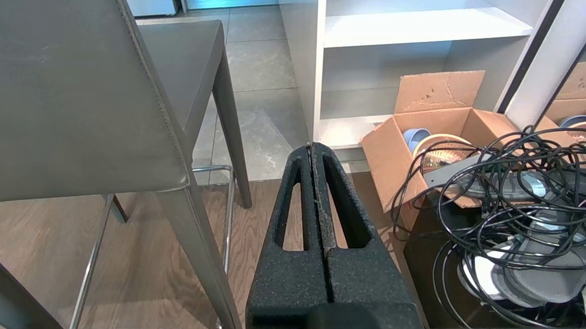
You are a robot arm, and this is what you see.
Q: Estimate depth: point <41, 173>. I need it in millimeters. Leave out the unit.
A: 305
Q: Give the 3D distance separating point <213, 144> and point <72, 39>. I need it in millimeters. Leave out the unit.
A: 996
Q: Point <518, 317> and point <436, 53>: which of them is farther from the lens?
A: point <436, 53>
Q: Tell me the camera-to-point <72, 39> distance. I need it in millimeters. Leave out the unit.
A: 225
